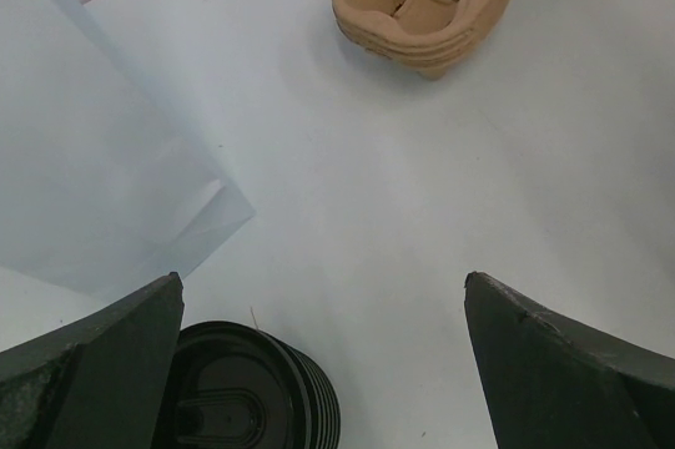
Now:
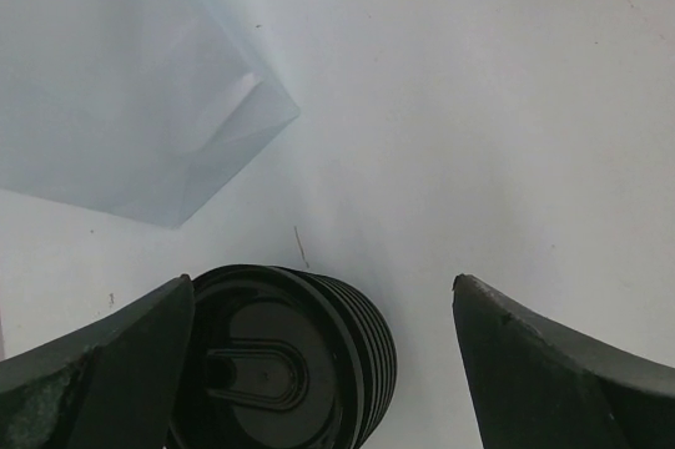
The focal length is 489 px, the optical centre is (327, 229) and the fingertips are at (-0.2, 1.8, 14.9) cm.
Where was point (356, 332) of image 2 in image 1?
[305, 378]
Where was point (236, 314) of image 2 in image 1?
[203, 370]
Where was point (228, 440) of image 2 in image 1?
out of view
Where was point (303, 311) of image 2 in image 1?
[263, 361]
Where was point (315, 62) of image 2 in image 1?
[267, 174]
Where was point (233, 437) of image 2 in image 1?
out of view
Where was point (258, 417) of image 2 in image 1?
out of view
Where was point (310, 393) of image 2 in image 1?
[266, 433]
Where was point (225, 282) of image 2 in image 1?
[197, 337]
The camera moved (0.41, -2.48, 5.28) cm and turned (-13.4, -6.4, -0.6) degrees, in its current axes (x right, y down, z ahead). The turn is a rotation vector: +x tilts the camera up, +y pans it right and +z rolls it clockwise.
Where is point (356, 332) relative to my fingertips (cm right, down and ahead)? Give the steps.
Match in image 1: (305, 378)
Lens distortion: small
Without the rotation = (305, 378) rotated by (13.4, 6.4, 0.6) degrees = (359, 259)
Disparity in y = 259 - 332 = -73 px
Pixels from centre = 259 - 229 = 30 px
Depth = (focal length · move down - pixels from centre · move ahead) / disparity = (489 · (-2.48) - 30 · 5.28) / (-73) = (-1212.72 - 158.4) / (-73) = -1371.12 / (-73) = 18.8 cm
Right of the camera = (x - centre x) · depth / focal length = (356 - 327) · 18.8 / 489 = 1.1 cm
Down from the camera = (y - centre y) · depth / focal length = (332 - 229) · 18.8 / 489 = 4.0 cm
From the fingertips = (right, down, depth) - fingertips = (1.1, 4.0, 18.8) - (-0.2, 1.8, 14.9) = (1.3, 2.2, 3.9) cm
Between the fingers? no
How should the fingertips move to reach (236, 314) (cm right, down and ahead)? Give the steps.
Match in image 1: (203, 370)
Lens distortion: small
Without the rotation = (203, 370) rotated by (13.4, 6.4, 0.6) degrees = (263, 249)
Disparity in y = 249 - 314 = -65 px
Pixels from centre = 249 - 229 = 20 px
Depth = (focal length · move down - pixels from centre · move ahead) / disparity = (489 · (-2.48) - 20 · 5.28) / (-65) = (-1212.72 - 105.6) / (-65) = -1318.32 / (-65) = 20.3 cm
Right of the camera = (x - centre x) · depth / focal length = (236 - 327) · 20.3 / 489 = -3.8 cm
Down from the camera = (y - centre y) · depth / focal length = (314 - 229) · 20.3 / 489 = 3.5 cm
From the fingertips = (right, down, depth) - fingertips = (-3.8, 3.5, 20.3) - (-0.2, 1.8, 14.9) = (-3.6, 1.7, 5.4) cm
Between the fingers? no
